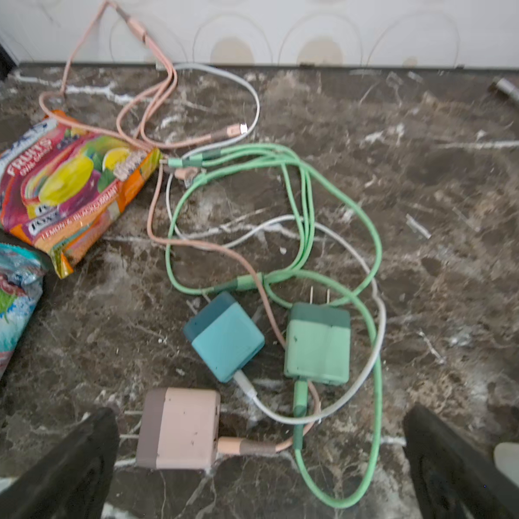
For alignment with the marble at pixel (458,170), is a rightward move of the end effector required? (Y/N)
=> Y.
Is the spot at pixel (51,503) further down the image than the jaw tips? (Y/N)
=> Y.
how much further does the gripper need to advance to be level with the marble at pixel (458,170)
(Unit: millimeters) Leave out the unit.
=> 215
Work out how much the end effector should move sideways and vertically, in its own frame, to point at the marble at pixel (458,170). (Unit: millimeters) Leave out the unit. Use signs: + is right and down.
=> (190, -36)
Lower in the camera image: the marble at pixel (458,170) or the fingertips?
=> The fingertips.
